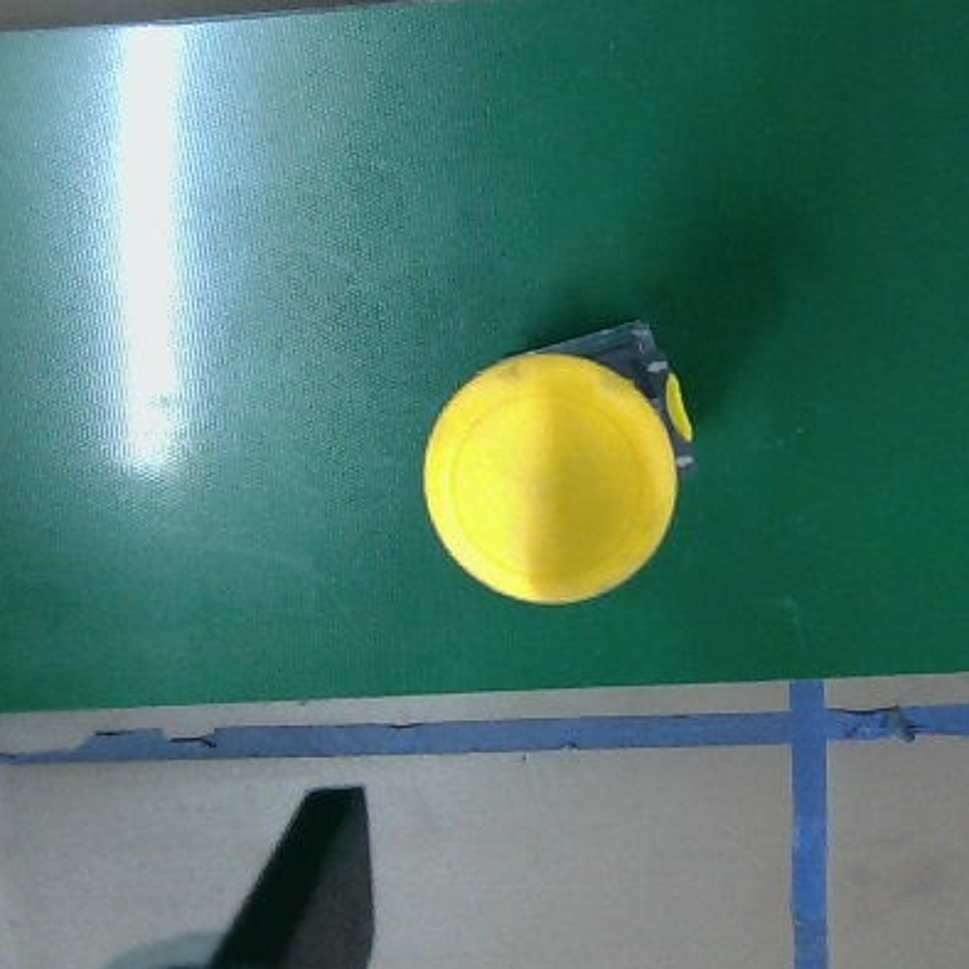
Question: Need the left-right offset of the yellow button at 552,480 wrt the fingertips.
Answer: 24 millimeters to the left

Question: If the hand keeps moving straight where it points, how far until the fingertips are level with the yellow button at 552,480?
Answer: about 29 millimeters

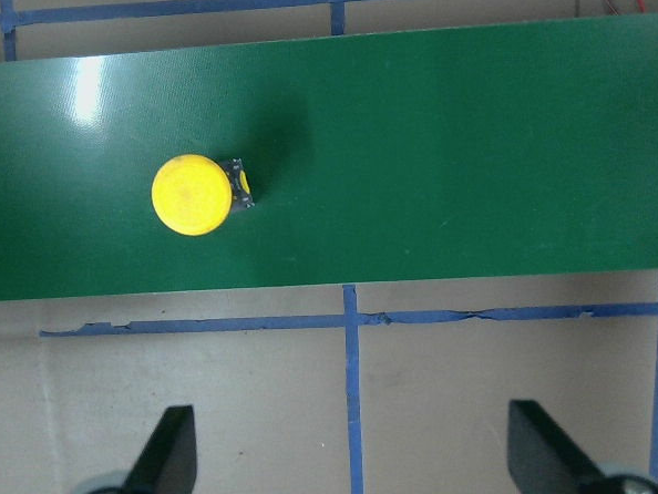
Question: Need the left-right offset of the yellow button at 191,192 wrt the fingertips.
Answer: 71 millimeters to the left

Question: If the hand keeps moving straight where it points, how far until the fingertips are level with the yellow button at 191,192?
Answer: about 102 millimeters

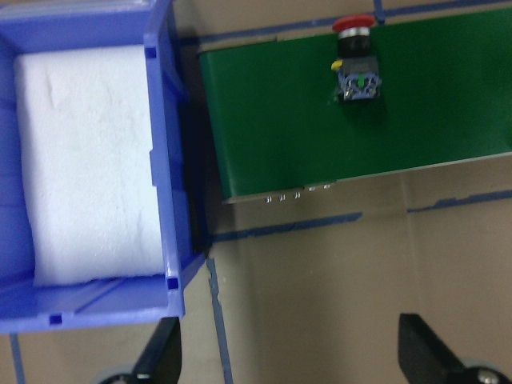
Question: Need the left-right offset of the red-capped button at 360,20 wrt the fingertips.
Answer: 87 millimeters to the right

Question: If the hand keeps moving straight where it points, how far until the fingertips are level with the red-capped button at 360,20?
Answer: about 234 millimeters

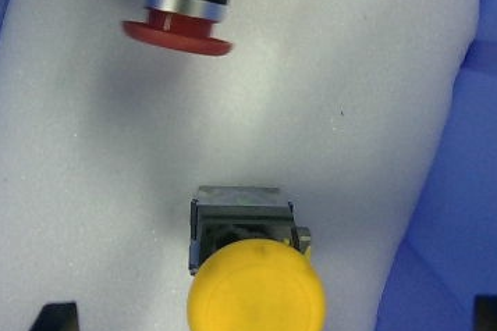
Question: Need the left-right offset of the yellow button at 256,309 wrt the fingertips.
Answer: 3 millimeters to the left

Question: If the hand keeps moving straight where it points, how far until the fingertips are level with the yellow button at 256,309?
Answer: about 16 millimeters

